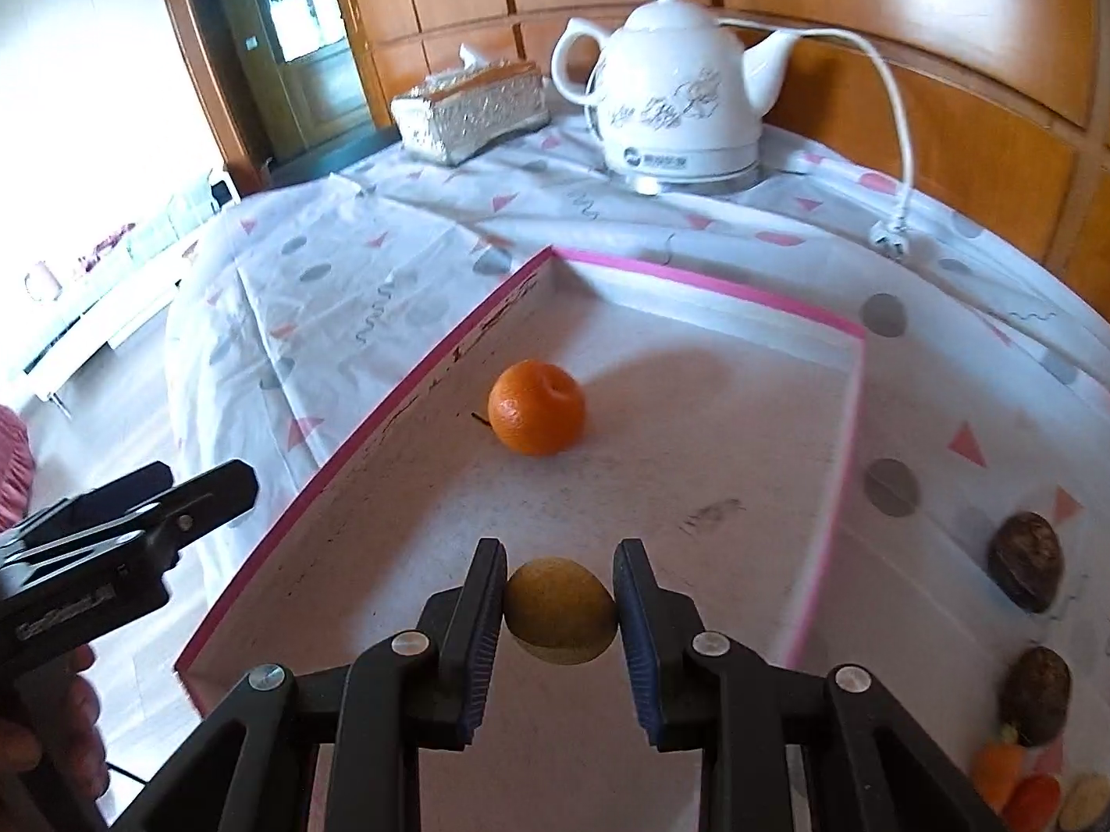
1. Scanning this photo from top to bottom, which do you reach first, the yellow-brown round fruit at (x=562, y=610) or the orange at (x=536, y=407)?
the orange
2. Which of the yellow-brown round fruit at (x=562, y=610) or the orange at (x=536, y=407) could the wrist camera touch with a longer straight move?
the orange
